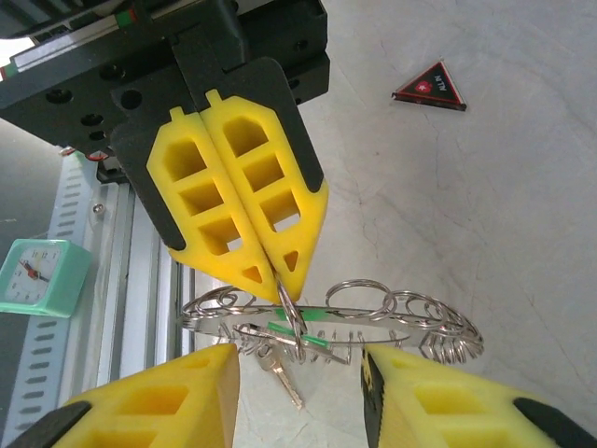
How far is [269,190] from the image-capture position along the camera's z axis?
106 mm

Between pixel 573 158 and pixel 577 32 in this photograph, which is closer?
pixel 573 158

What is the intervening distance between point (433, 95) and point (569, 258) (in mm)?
182

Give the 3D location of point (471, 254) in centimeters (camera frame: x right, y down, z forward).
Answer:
(13.8, 2.3, 28.4)

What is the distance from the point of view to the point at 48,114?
0.107 m

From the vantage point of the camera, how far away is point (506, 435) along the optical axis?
0.056m

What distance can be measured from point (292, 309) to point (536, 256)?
24.7 centimetres

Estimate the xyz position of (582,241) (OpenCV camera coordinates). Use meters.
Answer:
(0.219, 0.012, 0.275)

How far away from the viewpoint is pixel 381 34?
40.6 centimetres

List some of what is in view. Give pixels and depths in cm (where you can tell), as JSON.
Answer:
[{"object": "keyring", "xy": [401, 313]}, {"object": "silver key blade", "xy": [283, 375], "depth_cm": 26.5}]

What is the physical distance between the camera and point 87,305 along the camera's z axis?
313 millimetres

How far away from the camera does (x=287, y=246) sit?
10.9cm

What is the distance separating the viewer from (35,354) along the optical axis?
0.992ft

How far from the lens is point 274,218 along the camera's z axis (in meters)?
0.115

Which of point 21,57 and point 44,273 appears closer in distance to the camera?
point 21,57

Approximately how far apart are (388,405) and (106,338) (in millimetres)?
294

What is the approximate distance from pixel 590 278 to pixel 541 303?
41 mm

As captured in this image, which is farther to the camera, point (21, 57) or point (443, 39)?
point (443, 39)
